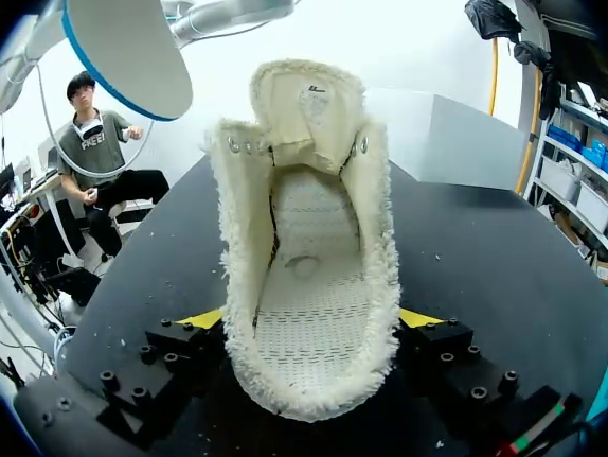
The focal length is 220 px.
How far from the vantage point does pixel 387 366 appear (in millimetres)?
62

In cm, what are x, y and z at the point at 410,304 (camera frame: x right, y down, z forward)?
(7.0, 5.1, 13.0)

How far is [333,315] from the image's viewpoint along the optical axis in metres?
0.115

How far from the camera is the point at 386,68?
1.100 meters

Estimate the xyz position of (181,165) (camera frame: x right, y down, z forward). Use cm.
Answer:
(-91.7, -46.9, 144.7)

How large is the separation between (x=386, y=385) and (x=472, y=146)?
37.4 cm

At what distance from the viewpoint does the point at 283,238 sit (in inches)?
6.84

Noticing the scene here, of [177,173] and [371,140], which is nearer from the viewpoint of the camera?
[371,140]

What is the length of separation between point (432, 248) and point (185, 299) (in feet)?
0.671

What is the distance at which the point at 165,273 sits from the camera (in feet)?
0.491

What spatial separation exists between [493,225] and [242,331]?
30.5 centimetres

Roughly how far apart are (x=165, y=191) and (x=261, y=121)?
136.5 centimetres

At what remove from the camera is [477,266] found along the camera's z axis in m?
0.155

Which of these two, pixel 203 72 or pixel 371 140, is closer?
pixel 371 140

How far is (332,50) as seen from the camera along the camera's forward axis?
104.2cm

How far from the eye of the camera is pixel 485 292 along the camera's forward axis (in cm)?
13.0

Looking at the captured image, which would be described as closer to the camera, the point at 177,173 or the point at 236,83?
the point at 236,83
